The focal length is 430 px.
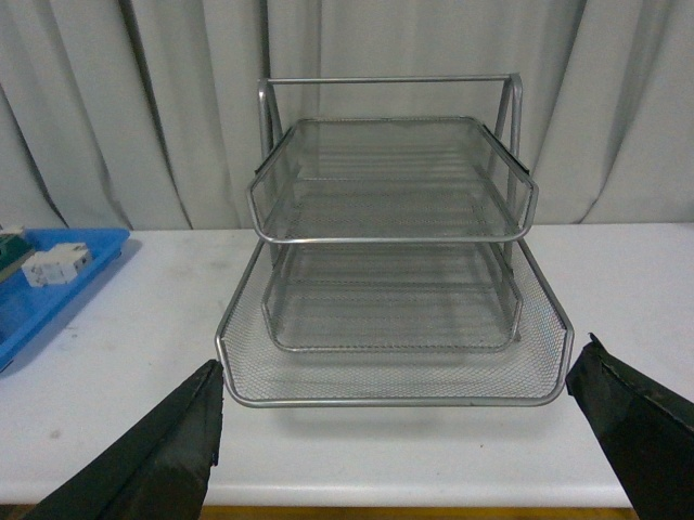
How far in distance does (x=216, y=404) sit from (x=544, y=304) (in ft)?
1.017

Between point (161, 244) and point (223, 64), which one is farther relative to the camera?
point (161, 244)

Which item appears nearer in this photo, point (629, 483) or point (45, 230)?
point (629, 483)

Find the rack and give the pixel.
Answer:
(392, 238)

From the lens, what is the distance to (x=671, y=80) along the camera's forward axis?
583 mm

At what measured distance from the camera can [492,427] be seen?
1.297 ft

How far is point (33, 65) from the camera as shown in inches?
24.15

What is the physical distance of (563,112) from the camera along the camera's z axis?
617mm

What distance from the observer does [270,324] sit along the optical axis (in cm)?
43.6

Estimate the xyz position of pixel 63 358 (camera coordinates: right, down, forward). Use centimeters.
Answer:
(-32.8, 10.7, 49.3)

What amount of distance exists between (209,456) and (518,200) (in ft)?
1.335

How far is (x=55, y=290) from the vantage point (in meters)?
0.610

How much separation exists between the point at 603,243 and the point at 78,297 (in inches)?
30.88

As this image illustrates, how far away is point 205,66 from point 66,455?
508 mm

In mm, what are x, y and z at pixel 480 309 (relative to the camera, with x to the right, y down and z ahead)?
(167, 55, 540)

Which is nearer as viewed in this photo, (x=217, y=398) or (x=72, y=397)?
(x=217, y=398)

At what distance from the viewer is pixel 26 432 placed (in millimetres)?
407

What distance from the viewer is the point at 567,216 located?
0.715 meters
